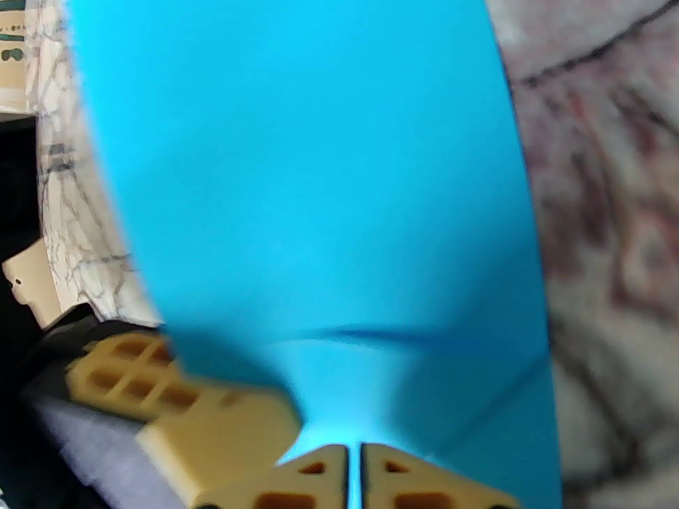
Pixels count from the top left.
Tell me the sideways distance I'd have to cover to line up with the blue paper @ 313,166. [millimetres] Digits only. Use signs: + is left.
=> +11
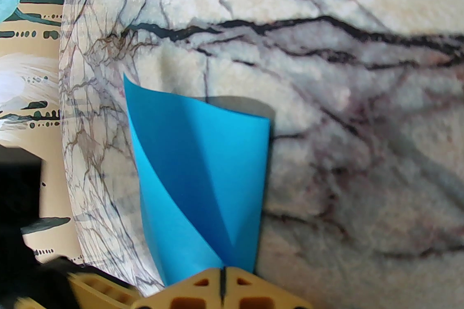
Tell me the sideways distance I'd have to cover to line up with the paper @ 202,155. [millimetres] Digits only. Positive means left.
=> +10
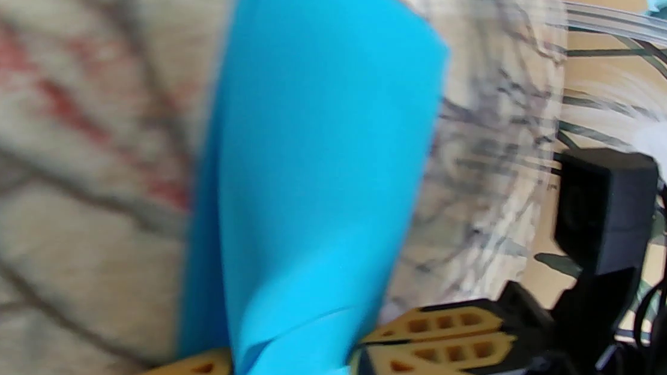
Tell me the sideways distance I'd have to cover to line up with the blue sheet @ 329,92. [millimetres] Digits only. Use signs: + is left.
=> -14
